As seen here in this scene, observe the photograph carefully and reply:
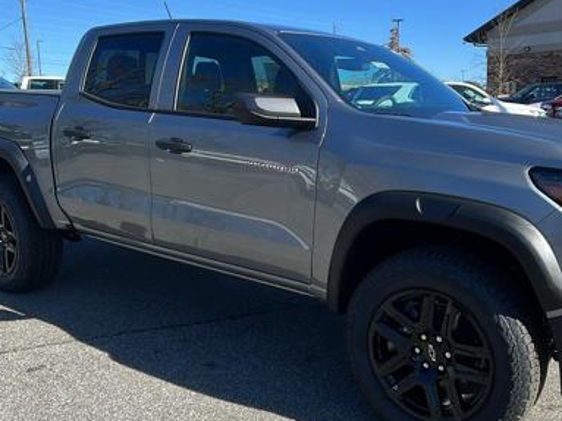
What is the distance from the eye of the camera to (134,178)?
13.8 ft

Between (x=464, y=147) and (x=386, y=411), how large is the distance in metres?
1.23

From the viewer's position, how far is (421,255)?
2964mm

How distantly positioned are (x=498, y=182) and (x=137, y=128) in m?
2.25

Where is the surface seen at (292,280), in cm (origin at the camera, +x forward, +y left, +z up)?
(352, -6, -35)

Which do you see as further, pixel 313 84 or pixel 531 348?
pixel 313 84

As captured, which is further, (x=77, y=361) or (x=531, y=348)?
(x=77, y=361)

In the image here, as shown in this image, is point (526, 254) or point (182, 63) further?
point (182, 63)

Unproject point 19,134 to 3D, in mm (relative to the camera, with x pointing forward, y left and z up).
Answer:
(5004, 1754, 514)

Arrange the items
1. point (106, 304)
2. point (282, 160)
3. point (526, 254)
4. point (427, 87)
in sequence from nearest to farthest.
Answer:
point (526, 254), point (282, 160), point (427, 87), point (106, 304)

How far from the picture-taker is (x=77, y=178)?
15.1 feet

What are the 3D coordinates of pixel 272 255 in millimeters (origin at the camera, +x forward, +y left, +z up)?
(3532, 42, -226)

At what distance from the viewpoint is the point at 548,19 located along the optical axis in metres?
42.5

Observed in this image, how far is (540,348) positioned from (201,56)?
2.43 metres

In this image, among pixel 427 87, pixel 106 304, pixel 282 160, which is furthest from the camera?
pixel 106 304

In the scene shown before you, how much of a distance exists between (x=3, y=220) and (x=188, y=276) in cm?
140

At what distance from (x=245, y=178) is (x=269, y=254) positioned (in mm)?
400

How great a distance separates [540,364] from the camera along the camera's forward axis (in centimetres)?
281

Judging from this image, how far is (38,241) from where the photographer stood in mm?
5106

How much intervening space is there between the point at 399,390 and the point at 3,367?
2226 mm

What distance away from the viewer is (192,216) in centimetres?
390

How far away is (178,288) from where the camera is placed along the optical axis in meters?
5.46

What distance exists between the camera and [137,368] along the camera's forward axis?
13.0 feet
